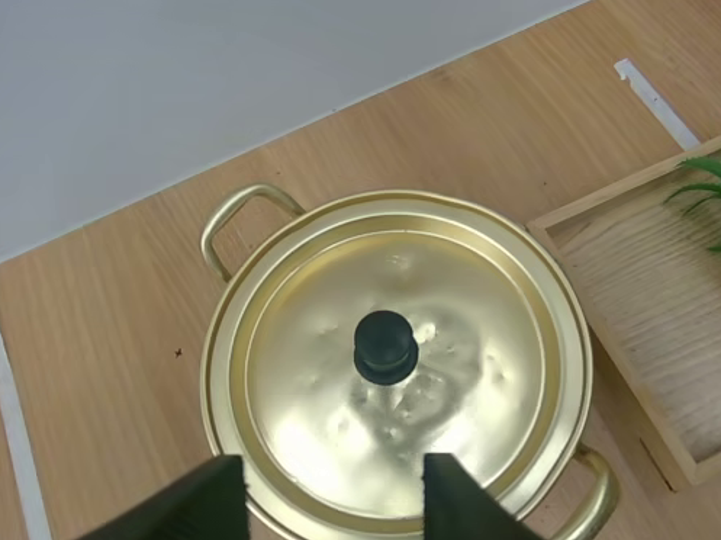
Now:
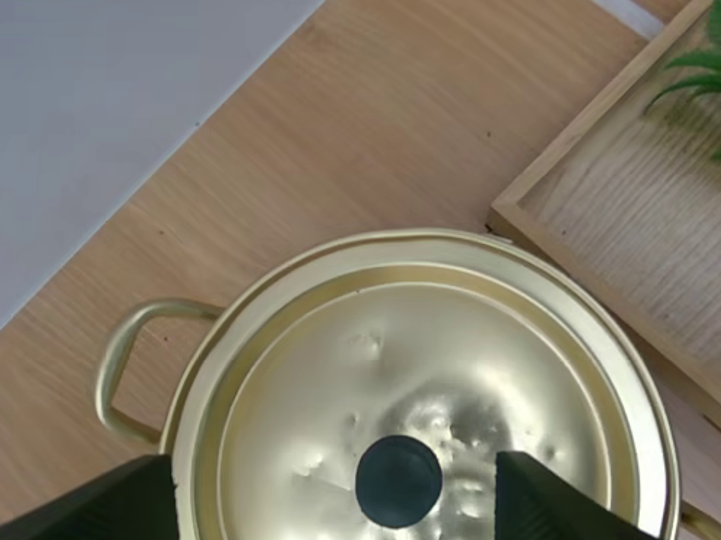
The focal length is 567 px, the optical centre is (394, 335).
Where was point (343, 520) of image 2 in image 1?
[334, 369]
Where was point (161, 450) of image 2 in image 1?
[230, 284]
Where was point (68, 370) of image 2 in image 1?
[172, 245]
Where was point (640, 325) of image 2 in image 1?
[607, 343]
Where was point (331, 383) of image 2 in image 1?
[363, 282]
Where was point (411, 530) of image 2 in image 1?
[380, 389]
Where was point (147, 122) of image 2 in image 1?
[299, 98]
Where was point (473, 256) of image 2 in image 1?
[494, 230]
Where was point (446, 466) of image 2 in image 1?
[421, 358]
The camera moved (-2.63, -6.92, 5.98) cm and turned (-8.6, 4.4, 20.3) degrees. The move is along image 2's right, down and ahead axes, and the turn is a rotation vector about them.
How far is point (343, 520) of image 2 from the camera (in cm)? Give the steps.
In image 1: (334, 369)
Lens distortion: small
With the camera's turn undone = (334, 369) rotated by (8.6, -4.4, -20.3) degrees = (291, 312)
Disparity in y = 312 - 520 = -208 px
Pixels from centre = 312 - 335 = -23 px
Depth = (focal length * move down - pixels from centre * move ahead) / disparity = (567 * (-6.92) - (-23) * 5.98) / (-208) = (-3923.64 - (-137.54)) / (-208) = -3786.1 / (-208) = 18.2 cm
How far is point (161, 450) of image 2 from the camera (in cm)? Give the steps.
In image 1: (230, 284)
Lens distortion: small
With the camera's turn undone = (230, 284) rotated by (8.6, -4.4, -20.3) degrees = (156, 267)
Disparity in y = 267 - 450 = -183 px
Pixels from centre = 267 - 335 = -68 px
Depth = (focal length * move down - pixels from centre * move ahead) / disparity = (567 * (-6.92) - (-68) * 5.98) / (-183) = (-3923.64 - (-406.64)) / (-183) = -3517 / (-183) = 19.2 cm
